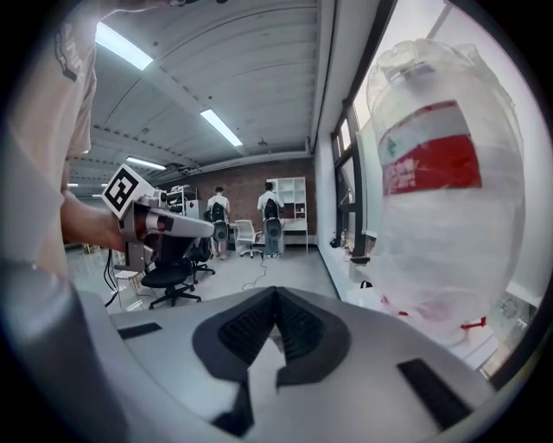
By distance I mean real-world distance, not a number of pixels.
Now find how far the point at (267, 221) is from the point at (323, 291). Tell me briefly.
Somewhere around 171 cm.
What is the true 3D distance from the point at (246, 230) to the point at (249, 244)? Answer in a sentence.
That's roughly 63 cm.
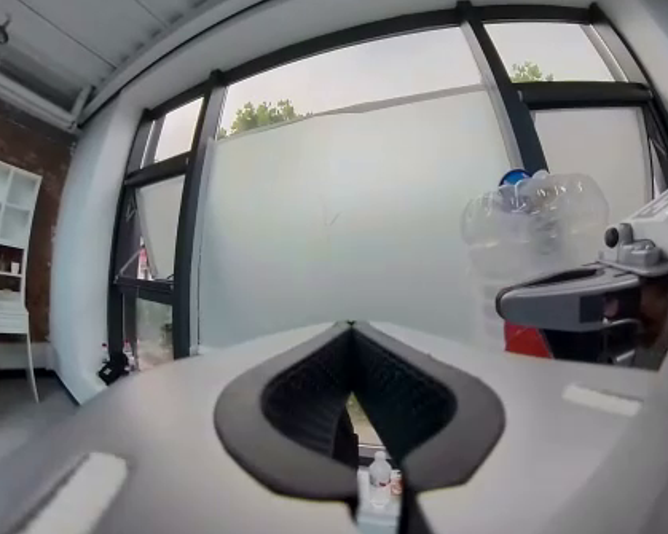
Now find how far the point at (396, 174) is from the point at (233, 235). Tell me briefly.
Somewhere around 89 cm.
What is the true 3D distance from the point at (306, 190) to the point at (152, 120)? Answer in a sentence.
That's roughly 191 cm.
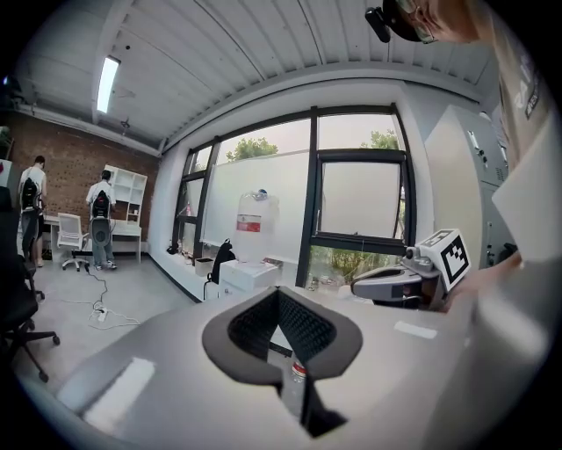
Now find how far the point at (392, 157) is from the point at (302, 110). Tell me briefly.
Somewhere around 120 cm.
What is the true 3D distance from the point at (287, 274) to the point at (392, 183)? Answer in a sentence.
That's roughly 143 cm.
